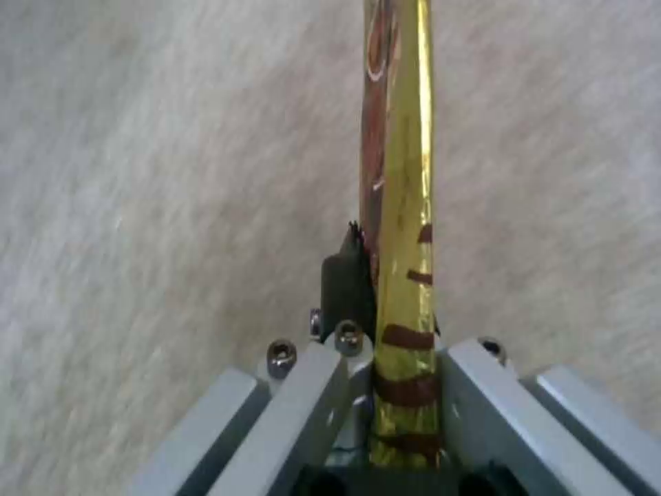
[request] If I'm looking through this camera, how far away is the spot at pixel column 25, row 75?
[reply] Estimated at 180 mm.
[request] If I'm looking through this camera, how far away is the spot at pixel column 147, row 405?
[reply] Estimated at 127 mm.
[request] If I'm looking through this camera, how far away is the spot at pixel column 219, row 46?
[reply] Estimated at 177 mm.
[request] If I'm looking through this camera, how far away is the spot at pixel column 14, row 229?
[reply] Estimated at 153 mm.
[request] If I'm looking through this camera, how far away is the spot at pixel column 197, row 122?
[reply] Estimated at 163 mm.
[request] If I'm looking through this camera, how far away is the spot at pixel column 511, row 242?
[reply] Estimated at 136 mm.
